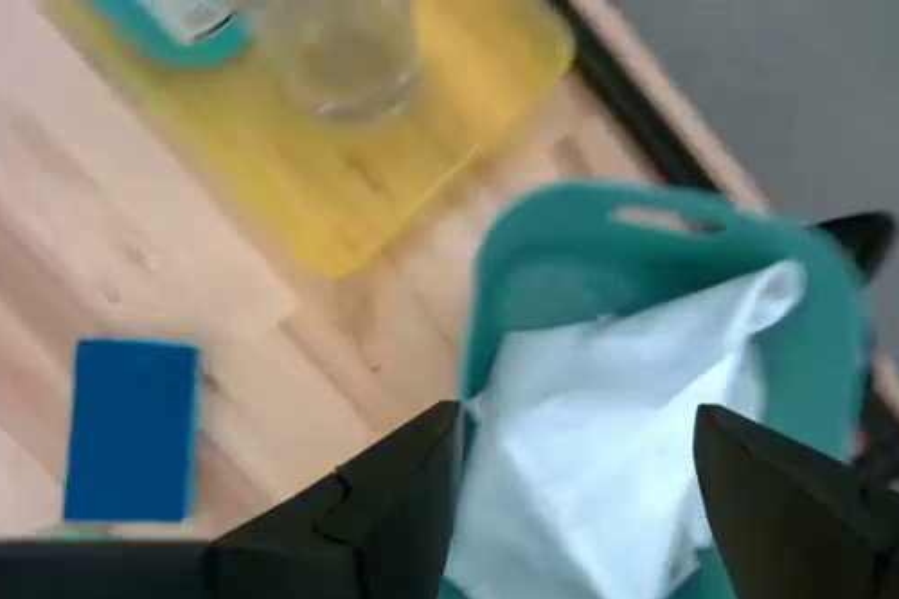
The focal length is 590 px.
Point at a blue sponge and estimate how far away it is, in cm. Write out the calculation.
Location: (135, 375)
Edge pixels: (126, 521), (139, 340)
Size in pixels = sqrt((139 - 126)^2 + (521 - 340)^2) = 181 px
Real size: about 10.2 cm
Distance from the camera = focal length * real size / size in pixels = 590 * 10.2 / 181 = 33.2 cm
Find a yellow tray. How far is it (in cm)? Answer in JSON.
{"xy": [335, 186], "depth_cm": 35.9}
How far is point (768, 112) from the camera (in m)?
1.24
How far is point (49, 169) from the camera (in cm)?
33.8
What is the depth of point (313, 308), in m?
0.36
